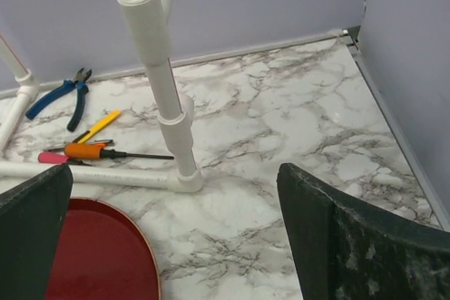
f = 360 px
Q1. On which side, left or right, of the fingers is the red tray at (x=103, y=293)?
1. left
2. right
A1. 1

